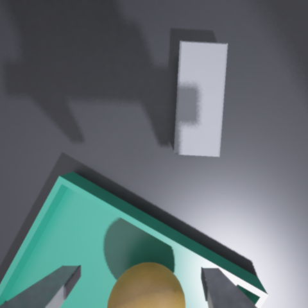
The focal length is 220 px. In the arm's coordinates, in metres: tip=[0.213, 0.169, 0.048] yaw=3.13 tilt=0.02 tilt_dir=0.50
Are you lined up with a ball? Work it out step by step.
Ball: at (147, 288)
Going straight down, the gripper lands at: (155, 214)
Gap right in the image ≈ -0.001 m
Gap up in the image ≈ -0.029 m
Image right, in the arm's axes = (cos(yaw), sin(yaw)) = (cos(3.13), sin(3.13)) = (-1.000, 0.012)
Image up, in the arm's axes = (-sin(yaw), cos(yaw)) = (-0.012, -1.000)
Move = gap right · image right + gap up · image up = -0.001 · (-1.000, 0.012) + (-0.029) · (-0.012, -1.000) = (0.001, 0.029) m
New position = tip + move = (0.213, 0.169) + (0.001, 0.029) = (0.214, 0.198) m
Length of the move = √(0.001² + 0.029²) = 0.029 m
Lined up (within 0.02 m)? 0.029 ≥ 0.02, so no
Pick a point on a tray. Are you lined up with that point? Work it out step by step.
Tray: at (110, 248)
Going straight down, the gripper lands at: (155, 214)
Gap right in the image ≈ -0.035 m
Gap up in the image ≈ -0.026 m
Image right, in the arm's axes = (cos(yaw), sin(yaw)) = (cos(3.13), sin(3.13)) = (-1.000, 0.012)
Image up, in the arm's axes = (-sin(yaw), cos(yaw)) = (-0.012, -1.000)
Move = gap right · image right + gap up · image up = -0.035 · (-1.000, 0.012) + (-0.026) · (-0.012, -1.000) = (0.035, 0.026) m
New position = tip + move = (0.213, 0.169) + (0.035, 0.026) = (0.248, 0.195) m
Length of the move = √(0.035² + 0.026²) = 0.044 m
Lined up (within 0.02 m)? 0.044 ≥ 0.02, so no
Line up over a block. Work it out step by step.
Block: at (200, 98)
Going straight down, the gripper lands at: (155, 214)
Gap right in the image ≈ 0.030 m
Gap up in the image ≈ 0.086 m
Image right, in the arm's axes = (cos(yaw), sin(yaw)) = (cos(3.13), sin(3.13)) = (-1.000, 0.012)
Image up, in the arm's axes = (-sin(yaw), cos(yaw)) = (-0.012, -1.000)
Move = gap right · image right + gap up · image up = 0.030 · (-1.000, 0.012) + 0.086 · (-0.012, -1.000) = (-0.031, -0.086) m
New position = tip + move = (0.213, 0.169) + (-0.031, -0.086) = (0.182, 0.083) m
Length of the move = √((-0.031)² + (-0.086)²) = 0.091 m
Already lined up (within 0.02 m)? 0.091 ≥ 0.02, so no
